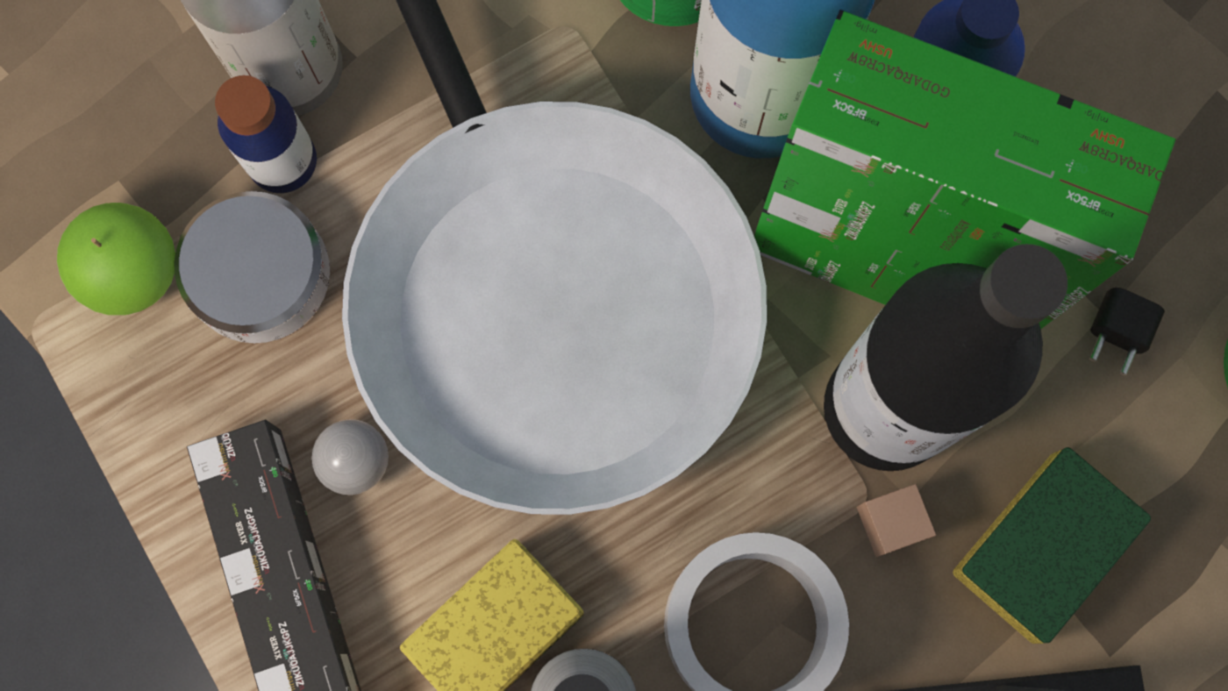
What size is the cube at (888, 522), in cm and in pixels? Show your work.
True size: about 3.5 cm
Edge pixels: (866, 531), (925, 509)
Size in pixels = sqrt((925 - 866)^2 + (531 - 509)^2) = 63 px
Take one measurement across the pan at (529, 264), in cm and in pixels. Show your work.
True size: about 23.6 cm
Edge pixels: (358, 233), (766, 309)
Size in pixels = sqrt((766 - 358)^2 + (309 - 233)^2) = 415 px
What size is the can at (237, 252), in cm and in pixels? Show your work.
True size: about 8.8 cm
Edge pixels: (198, 213), (306, 321)
Size in pixels = sqrt((306 - 198)^2 + (321 - 213)^2) = 153 px
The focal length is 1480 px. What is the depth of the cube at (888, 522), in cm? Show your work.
Depth = focal length * true size / size in pixels = 1480 * 3.5 / 63 = 82.2 cm
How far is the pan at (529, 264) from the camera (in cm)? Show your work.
Depth = focal length * true size / size in pixels = 1480 * 23.6 / 415 = 84.2 cm
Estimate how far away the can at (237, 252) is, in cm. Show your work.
Depth = focal length * true size / size in pixels = 1480 * 8.8 / 153 = 85.1 cm
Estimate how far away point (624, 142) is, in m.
0.873
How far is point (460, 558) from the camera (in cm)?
85.4
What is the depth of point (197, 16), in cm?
77.7
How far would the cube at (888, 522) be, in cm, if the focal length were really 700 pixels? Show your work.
Depth = focal length * true size / size in pixels = 700 * 3.5 / 63 = 38.9 cm
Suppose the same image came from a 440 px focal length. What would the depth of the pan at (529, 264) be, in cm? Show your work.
Depth = focal length * true size / size in pixels = 440 * 23.6 / 415 = 25.0 cm
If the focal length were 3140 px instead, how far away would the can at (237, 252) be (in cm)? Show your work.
Depth = focal length * true size / size in pixels = 3140 * 8.8 / 153 = 180.6 cm
